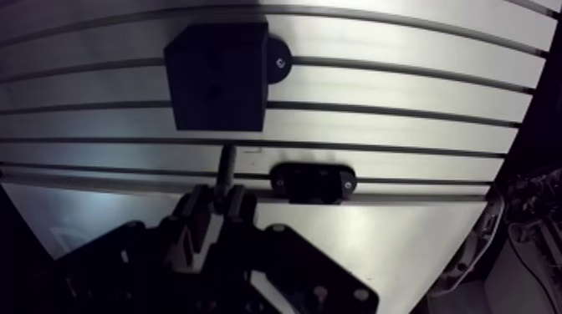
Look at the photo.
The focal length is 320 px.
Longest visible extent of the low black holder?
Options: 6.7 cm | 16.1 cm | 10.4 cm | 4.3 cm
10.4 cm
